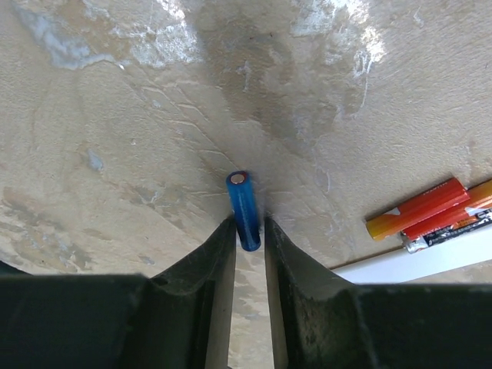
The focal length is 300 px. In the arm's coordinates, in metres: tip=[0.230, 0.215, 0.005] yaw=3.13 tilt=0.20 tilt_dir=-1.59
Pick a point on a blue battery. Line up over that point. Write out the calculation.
Blue battery: pixel (244, 204)
Spot straight below the gripper: (249, 225)
Gap right in the picture: about -0.002 m
Gap up in the picture: about 0.021 m
Picture right, in the arm's axes = (cos(yaw), sin(yaw)) = (cos(3.13), sin(3.13)) = (-1.000, 0.012)
Picture up, in the arm's axes = (-sin(yaw), cos(yaw)) = (-0.012, -1.000)
Move = gap right * picture right + gap up * picture up = -0.002 * (-1.000, 0.012) + 0.021 * (-0.012, -1.000) = (0.002, -0.021) m
Goal = tip + move = (0.230, 0.215) + (0.002, -0.021) = (0.232, 0.194) m
Length of the move = sqrt(0.002^2 + (-0.021)^2) = 0.021 m
Lined up before moving (within 0.02 m)? 0.021 >= 0.02, so no
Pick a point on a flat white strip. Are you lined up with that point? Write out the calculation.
Flat white strip: pixel (415, 262)
Spot straight below the gripper: (249, 225)
Gap right in the picture: about 0.089 m
Gap up in the picture: about -0.025 m
Picture right, in the arm's axes = (cos(yaw), sin(yaw)) = (cos(3.13), sin(3.13)) = (-1.000, 0.012)
Picture up, in the arm's axes = (-sin(yaw), cos(yaw)) = (-0.012, -1.000)
Move = gap right * picture right + gap up * picture up = 0.089 * (-1.000, 0.012) + (-0.025) * (-0.012, -1.000) = (-0.089, 0.026) m
Goal = tip + move = (0.230, 0.215) + (-0.089, 0.026) = (0.141, 0.241) m
Length of the move = sqrt((-0.089)^2 + 0.026^2) = 0.093 m
Lined up (within 0.02 m)? 0.093 >= 0.02, so no
